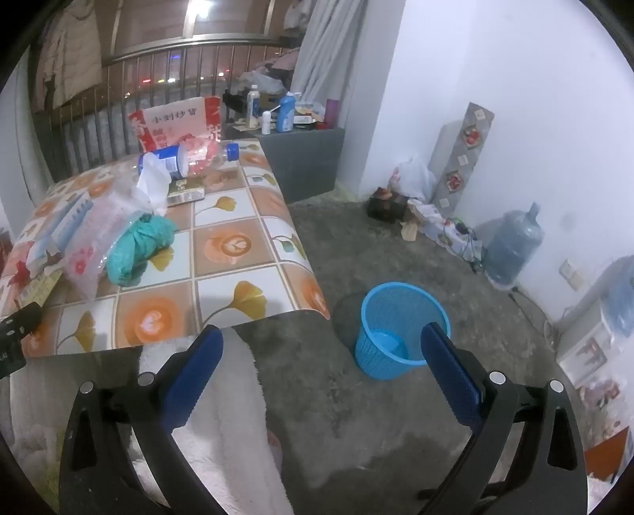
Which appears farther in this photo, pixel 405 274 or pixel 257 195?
pixel 405 274

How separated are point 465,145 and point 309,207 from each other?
0.96 meters

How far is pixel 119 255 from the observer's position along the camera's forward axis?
189 millimetres

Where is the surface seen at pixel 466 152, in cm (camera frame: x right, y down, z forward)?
(79.9, -59.1, 109.8)

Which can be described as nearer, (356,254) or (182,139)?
(182,139)

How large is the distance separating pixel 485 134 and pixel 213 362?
4.944 ft

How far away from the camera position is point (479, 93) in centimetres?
101.4

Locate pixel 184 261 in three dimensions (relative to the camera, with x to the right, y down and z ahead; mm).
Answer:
(-167, 4, 262)

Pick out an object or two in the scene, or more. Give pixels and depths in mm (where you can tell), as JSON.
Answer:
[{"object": "grey cabinet", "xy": [305, 159], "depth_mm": 1169}, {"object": "teal bag", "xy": [139, 246], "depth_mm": 218}, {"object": "table", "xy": [238, 254], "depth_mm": 285}, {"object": "water jug", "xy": [511, 246]}, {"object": "blue mesh bin", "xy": [400, 329]}]

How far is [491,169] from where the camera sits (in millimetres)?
1117

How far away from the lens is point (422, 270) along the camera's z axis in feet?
3.52

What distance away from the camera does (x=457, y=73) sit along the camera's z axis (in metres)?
1.05

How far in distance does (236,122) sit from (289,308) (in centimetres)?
120.5

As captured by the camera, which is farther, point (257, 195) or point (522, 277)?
point (522, 277)

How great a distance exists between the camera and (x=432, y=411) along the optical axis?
59.2 centimetres

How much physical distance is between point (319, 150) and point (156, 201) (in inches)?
40.55

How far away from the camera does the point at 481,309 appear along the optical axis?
946 mm

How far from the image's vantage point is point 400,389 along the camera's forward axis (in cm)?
64.7
